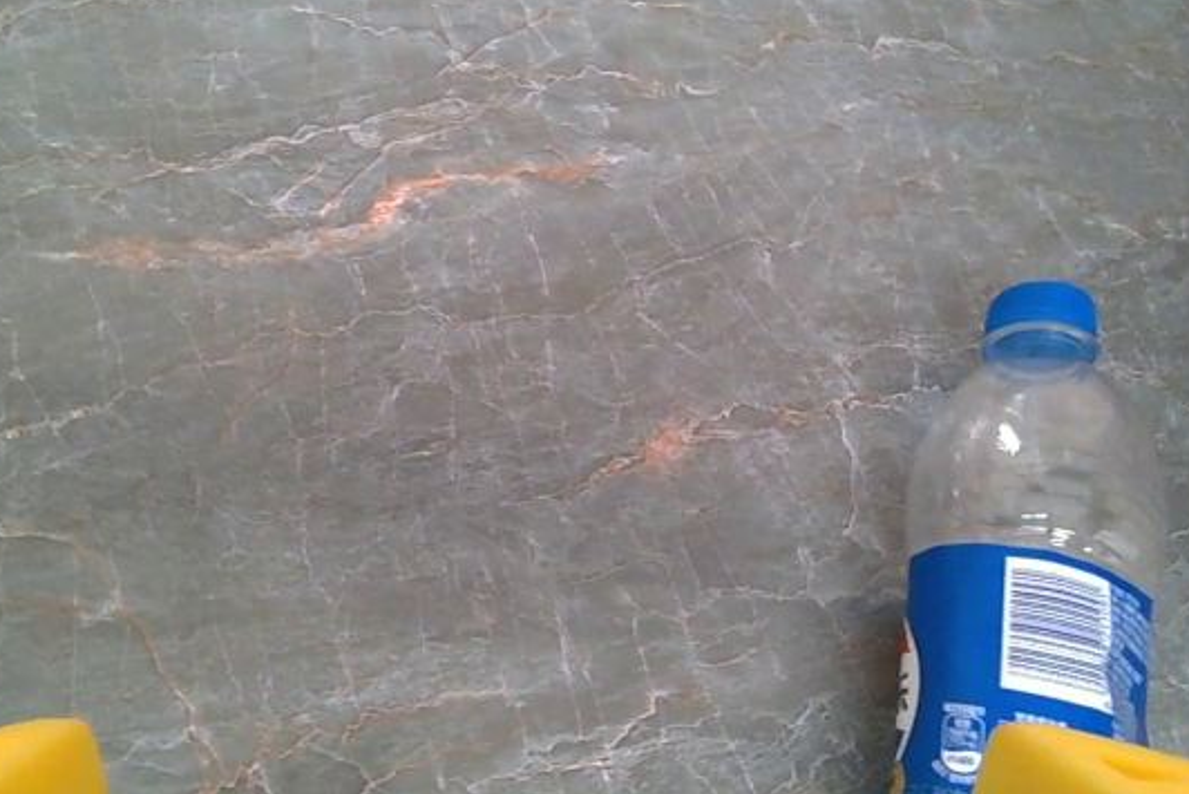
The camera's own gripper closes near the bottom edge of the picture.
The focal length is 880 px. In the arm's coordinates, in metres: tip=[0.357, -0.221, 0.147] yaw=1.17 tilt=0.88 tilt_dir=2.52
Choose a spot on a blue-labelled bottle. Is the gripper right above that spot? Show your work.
Blue-labelled bottle: pixel (1029, 618)
Spot straight below the gripper: (406, 789)
Error right in the picture ≈ 0.142 m
Error up in the picture ≈ 0.037 m
Picture right, in the arm's axes = (cos(yaw), sin(yaw)) = (cos(1.17), sin(1.17)) = (0.390, 0.921)
Picture up, in the arm's axes = (-sin(yaw), cos(yaw)) = (-0.921, 0.390)
Move = error right * picture right + error up * picture up = 0.142 * (0.390, 0.921) + 0.037 * (-0.921, 0.390) = (0.021, 0.145) m
New position = tip + move = (0.357, -0.221) + (0.021, 0.145) = (0.378, -0.076) m
Distance to move = sqrt(0.021^2 + 0.145^2) = 0.147 m
Lined up (within 0.02 m)? 0.147 >= 0.02, so no
